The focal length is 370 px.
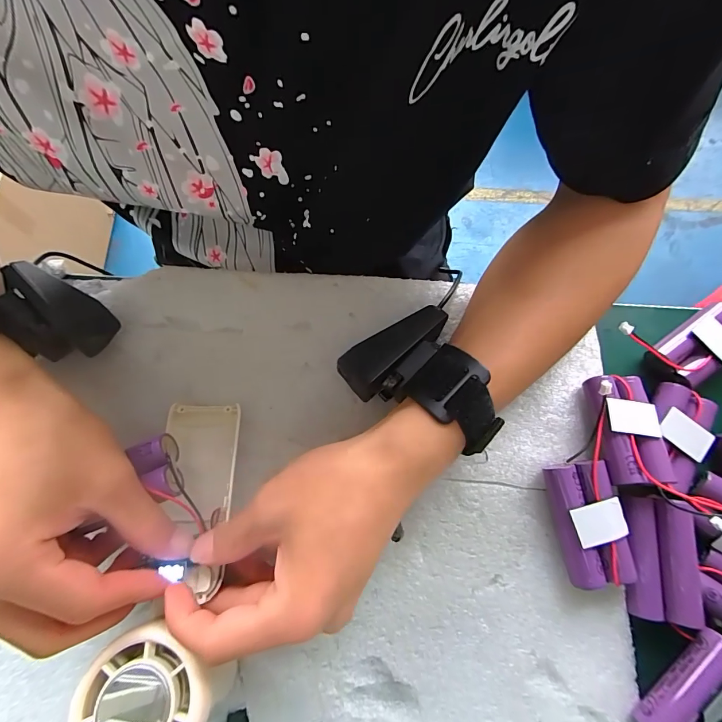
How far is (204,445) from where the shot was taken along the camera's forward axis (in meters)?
0.23

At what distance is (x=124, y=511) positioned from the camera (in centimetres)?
17.4

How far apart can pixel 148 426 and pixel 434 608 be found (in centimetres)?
20.5

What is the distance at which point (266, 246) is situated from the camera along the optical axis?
31.1cm

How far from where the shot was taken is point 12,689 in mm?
201

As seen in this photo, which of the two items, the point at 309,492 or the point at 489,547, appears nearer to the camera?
the point at 309,492

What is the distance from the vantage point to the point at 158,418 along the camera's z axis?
23.6 centimetres

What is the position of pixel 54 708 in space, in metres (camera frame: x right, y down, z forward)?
(-0.163, 0.184, 0.197)

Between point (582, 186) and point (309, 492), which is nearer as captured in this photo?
point (309, 492)

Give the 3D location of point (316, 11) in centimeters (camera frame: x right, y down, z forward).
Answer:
(-1.8, -14.4, 15.3)

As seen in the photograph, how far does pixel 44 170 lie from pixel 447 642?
0.34m

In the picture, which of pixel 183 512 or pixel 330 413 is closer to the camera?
pixel 183 512

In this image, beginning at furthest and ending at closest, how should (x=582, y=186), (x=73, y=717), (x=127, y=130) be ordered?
1. (x=582, y=186)
2. (x=127, y=130)
3. (x=73, y=717)

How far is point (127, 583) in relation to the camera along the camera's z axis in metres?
0.16

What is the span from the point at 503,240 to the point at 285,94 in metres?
1.03

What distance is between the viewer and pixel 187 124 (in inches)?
8.10

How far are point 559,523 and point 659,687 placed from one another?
0.308ft

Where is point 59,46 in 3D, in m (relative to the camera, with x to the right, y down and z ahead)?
(-0.137, -0.143, 0.169)

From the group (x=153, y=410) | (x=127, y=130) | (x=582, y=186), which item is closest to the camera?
(x=127, y=130)

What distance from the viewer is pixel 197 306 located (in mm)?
254

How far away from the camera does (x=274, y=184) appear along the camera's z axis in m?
0.23

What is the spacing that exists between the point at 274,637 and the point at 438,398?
121 millimetres

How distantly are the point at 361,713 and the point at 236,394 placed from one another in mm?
192
